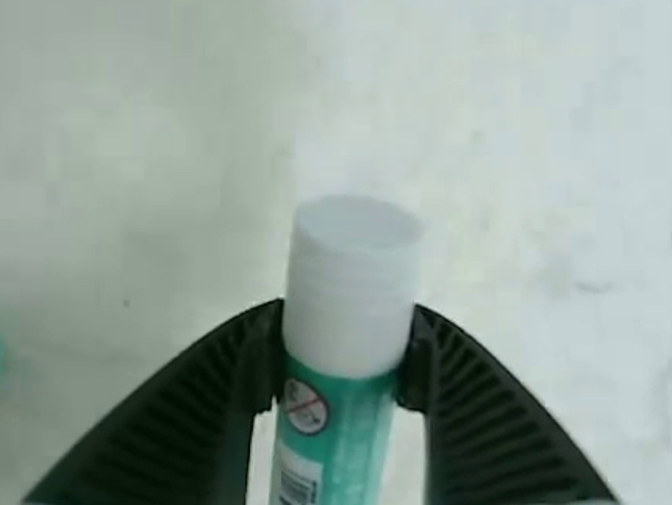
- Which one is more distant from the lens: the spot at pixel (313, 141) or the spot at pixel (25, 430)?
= spot at pixel (25, 430)
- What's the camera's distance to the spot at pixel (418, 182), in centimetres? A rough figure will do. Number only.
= 18
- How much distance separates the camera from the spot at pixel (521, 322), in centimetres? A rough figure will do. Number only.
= 20
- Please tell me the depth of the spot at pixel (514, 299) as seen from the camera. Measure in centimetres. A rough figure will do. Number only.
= 19
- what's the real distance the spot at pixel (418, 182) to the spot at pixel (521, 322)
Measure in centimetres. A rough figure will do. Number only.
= 5
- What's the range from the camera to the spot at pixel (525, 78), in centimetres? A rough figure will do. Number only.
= 17
